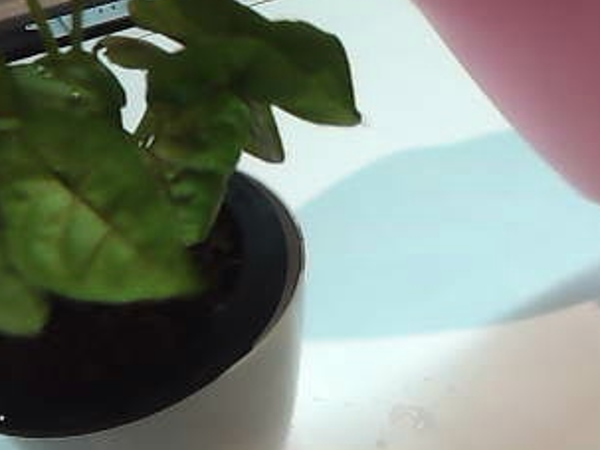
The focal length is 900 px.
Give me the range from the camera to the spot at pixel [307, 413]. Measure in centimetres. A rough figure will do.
43 centimetres

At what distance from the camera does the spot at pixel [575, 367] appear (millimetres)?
437 millimetres

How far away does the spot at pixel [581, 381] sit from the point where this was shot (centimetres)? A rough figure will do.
43 centimetres

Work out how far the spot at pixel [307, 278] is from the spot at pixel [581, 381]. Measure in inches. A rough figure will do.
6 inches

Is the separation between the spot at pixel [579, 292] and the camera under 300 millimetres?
No

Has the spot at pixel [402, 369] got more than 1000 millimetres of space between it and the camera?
No

